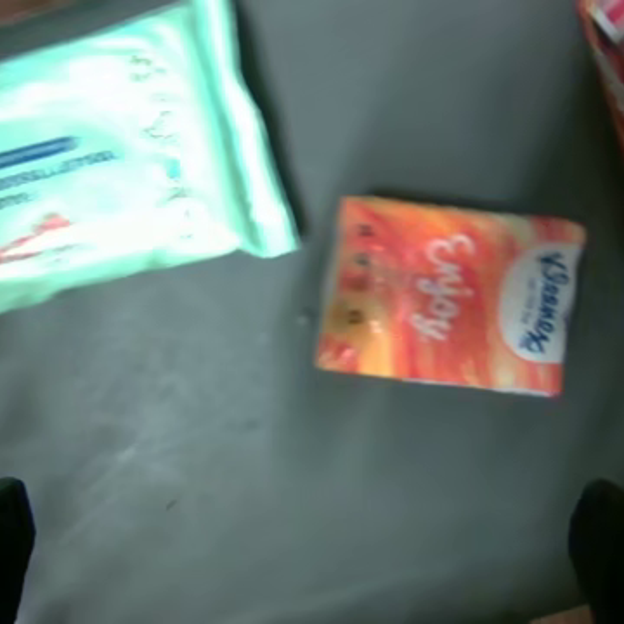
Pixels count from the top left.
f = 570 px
Would telling the robot to swing its gripper rightward in the camera frame send it away from it or toward it, with respect to the red packet @ (455, 278)?
=> toward it
Hooking the red packet @ (455, 278) and towing it rightward across the picture would take it which way, toward the centre or away from the centre?
=> away from the centre
